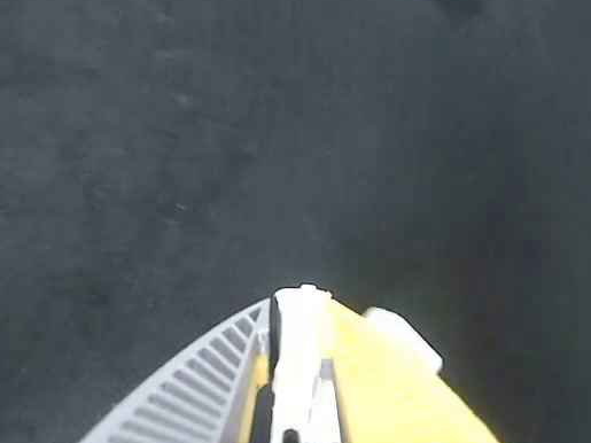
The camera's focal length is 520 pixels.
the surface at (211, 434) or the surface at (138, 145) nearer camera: The surface at (211, 434)
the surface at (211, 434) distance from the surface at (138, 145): 13.1 centimetres
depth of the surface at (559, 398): 22.6 centimetres
